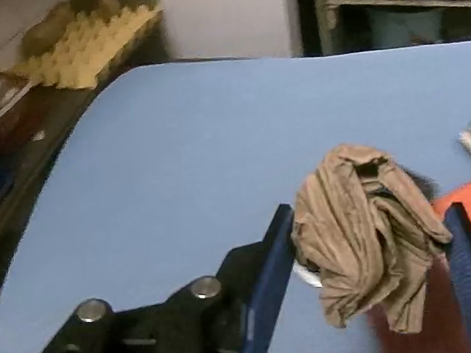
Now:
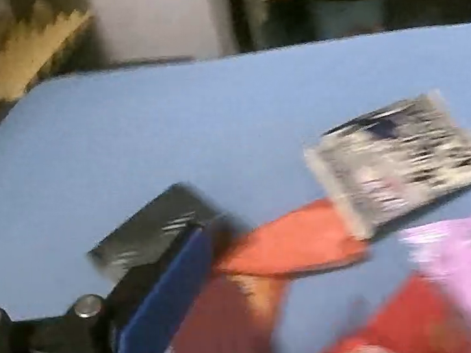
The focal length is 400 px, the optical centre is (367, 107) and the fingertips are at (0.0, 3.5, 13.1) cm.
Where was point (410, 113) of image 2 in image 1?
out of view
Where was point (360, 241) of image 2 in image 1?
out of view
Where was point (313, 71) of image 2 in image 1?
[429, 69]
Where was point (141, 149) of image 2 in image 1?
[262, 138]
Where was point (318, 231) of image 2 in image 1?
out of view
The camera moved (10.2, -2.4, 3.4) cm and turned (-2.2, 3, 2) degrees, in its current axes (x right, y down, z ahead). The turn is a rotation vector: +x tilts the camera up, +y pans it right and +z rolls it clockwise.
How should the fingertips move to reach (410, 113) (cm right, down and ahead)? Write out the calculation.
Same point in image 1: out of view, so can't triangulate
Estimated depth: about 29.2 cm
Right of the camera = (x - centre x) * depth / focal length = (410 - 367) * 29.2 / 400 = 3.1 cm
Down from the camera = (y - centre y) * depth / focal length = (113 - 107) * 29.2 / 400 = 0.4 cm
From the fingertips = (right, down, depth) - fingertips = (3.1, 0.4, 29.2) - (0.0, 3.5, 13.1) = (3.1, -3.1, 16.1) cm
Between the fingers? no
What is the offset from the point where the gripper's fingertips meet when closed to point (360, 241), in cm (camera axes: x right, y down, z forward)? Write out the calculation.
Same point in image 1: out of view, so can't triangulate
Estimated depth: about 22.9 cm
Right of the camera: about -0.4 cm
Down from the camera: about 8.0 cm
From the fingertips = (right, down, depth) - fingertips = (-0.4, 8.0, 22.9) - (0.0, 3.5, 13.1) = (-0.4, 4.5, 9.8) cm
Between the fingers? no
